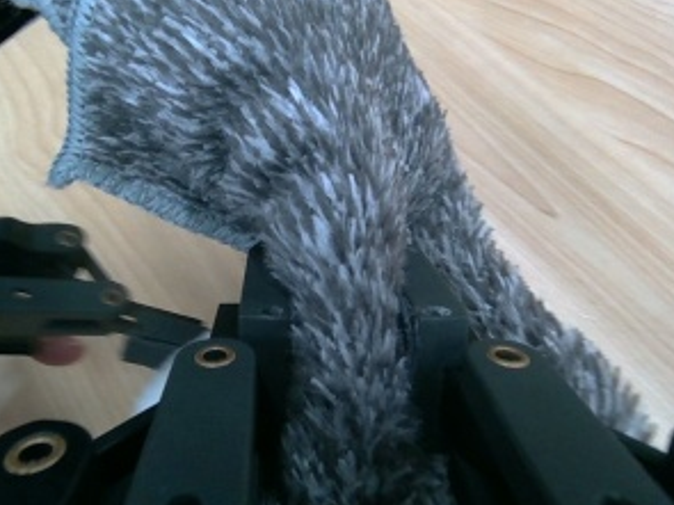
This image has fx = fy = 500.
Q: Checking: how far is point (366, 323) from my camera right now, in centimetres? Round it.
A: 8 centimetres
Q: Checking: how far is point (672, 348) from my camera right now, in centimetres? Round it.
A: 20 centimetres
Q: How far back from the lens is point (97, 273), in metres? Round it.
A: 0.15 metres
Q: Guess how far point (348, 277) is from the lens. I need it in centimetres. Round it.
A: 8 centimetres
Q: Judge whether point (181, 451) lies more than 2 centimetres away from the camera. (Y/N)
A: Y
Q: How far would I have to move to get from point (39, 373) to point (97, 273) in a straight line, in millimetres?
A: 114 millimetres
